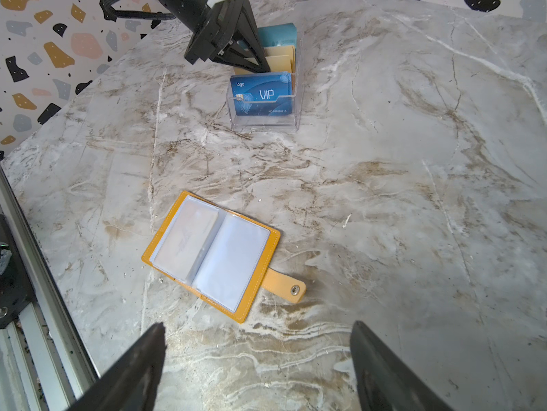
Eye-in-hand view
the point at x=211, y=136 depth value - 36.5 centimeters
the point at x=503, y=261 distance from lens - 23.8 centimeters
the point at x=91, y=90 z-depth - 48.1 centimeters
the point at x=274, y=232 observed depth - 27.6 centimeters
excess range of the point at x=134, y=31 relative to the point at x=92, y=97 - 9.5 centimeters
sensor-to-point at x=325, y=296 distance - 24.8 centimeters
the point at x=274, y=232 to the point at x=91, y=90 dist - 52.8 centimeters
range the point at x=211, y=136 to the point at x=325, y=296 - 27.5 centimeters
